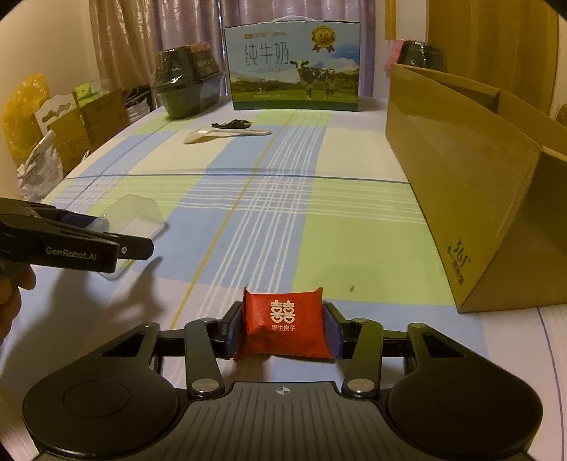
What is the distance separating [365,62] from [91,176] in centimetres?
136.3

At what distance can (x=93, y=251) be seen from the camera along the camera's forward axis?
131mm

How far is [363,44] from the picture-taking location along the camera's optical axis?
104.4 centimetres

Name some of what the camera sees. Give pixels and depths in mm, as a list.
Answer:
- long brown cardboard box (471, 184): 145 mm
- red candy packet (285, 323): 129 mm

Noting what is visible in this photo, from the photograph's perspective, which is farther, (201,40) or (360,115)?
(201,40)

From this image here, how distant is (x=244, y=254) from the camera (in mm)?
220

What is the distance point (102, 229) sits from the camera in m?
0.21

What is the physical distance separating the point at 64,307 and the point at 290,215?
0.24 metres

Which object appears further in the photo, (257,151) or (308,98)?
(308,98)

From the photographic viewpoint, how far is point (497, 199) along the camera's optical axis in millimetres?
115

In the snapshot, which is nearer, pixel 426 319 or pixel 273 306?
pixel 273 306

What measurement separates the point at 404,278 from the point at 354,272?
1.60 inches

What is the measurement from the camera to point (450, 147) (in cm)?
17.1

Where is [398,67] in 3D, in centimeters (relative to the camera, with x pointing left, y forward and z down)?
(-15.6, 27.2, -23.8)

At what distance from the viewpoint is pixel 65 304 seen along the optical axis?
182mm

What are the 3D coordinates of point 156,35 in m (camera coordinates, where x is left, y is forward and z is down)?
(0.757, 1.092, -1.260)

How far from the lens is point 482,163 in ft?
0.42

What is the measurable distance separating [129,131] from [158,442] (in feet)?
2.24
